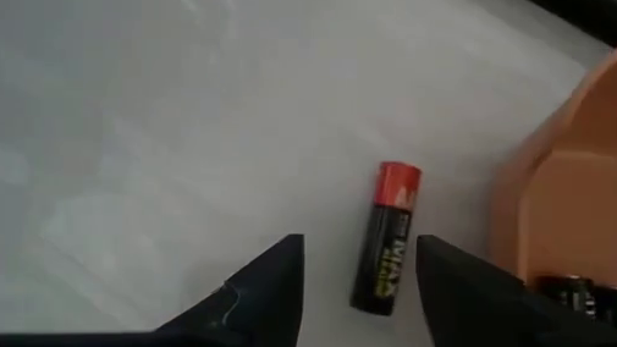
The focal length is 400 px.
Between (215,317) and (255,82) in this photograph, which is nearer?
(215,317)

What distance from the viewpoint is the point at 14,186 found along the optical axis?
148 millimetres

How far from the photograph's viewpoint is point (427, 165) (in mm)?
144

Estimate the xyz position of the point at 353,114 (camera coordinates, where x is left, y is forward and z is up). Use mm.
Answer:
(-17, 148, 22)

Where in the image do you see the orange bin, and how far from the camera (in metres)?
(611, 181), 0.137 metres

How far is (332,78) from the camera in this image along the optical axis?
151 millimetres

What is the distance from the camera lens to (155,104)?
15.2cm

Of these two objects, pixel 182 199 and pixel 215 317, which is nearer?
pixel 215 317

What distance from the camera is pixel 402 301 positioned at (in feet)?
0.444

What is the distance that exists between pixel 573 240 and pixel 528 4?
0.301 feet

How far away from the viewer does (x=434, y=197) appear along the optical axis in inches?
5.57

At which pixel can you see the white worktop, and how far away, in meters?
(111, 120), 0.151 meters

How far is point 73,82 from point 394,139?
0.123 meters

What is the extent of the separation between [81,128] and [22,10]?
2.21 inches

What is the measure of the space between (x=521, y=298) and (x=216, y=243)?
102mm

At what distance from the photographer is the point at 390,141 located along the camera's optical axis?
0.146 m

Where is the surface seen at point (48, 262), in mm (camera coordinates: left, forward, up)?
(92, 142, -31)

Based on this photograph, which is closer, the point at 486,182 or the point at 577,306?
the point at 577,306

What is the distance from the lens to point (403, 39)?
0.501 ft
